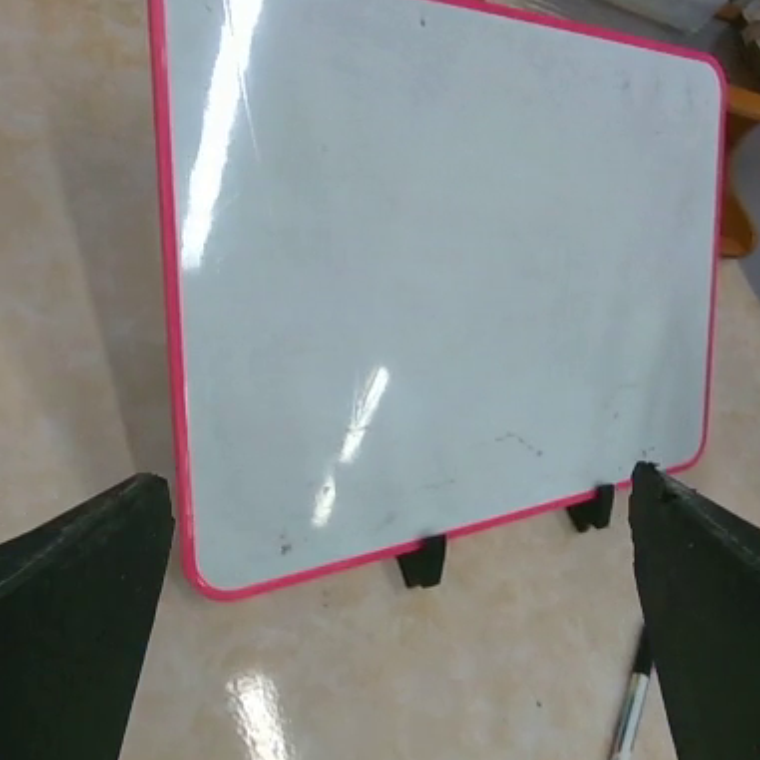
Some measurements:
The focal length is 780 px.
the pen along-axis distance ahead of gripper (centimeters) = 7.5
left/right shift for the pen (centimeters; use signs: + is right) = 15.1
